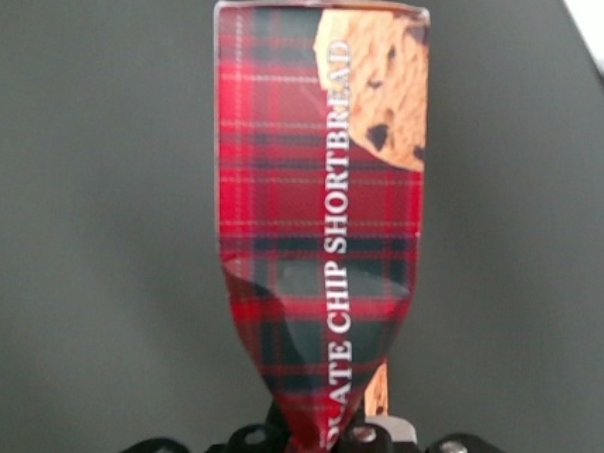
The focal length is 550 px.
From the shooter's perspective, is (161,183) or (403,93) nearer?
(403,93)

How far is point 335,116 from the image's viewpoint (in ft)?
0.321

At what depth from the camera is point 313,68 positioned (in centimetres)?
9.7

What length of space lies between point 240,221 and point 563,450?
1.124 feet

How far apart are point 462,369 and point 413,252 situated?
271 mm

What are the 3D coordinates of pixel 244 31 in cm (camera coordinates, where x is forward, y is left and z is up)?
(9.7, 1.0, 3.4)

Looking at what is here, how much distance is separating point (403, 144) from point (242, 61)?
1.27 inches

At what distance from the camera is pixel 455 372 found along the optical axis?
1.131 ft

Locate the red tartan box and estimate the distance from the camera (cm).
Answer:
[320, 218], 10.0 cm

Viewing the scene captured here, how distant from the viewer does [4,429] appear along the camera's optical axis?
0.336m

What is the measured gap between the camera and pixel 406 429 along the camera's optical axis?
0.164 meters

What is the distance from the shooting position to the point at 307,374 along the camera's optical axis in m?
0.101

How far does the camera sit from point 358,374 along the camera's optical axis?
0.332 ft

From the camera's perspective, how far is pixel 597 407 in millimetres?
342

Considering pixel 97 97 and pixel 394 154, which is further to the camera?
pixel 97 97

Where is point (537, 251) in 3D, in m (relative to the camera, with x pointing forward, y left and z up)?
(0.341, -0.153, -0.016)

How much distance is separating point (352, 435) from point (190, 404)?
0.777ft
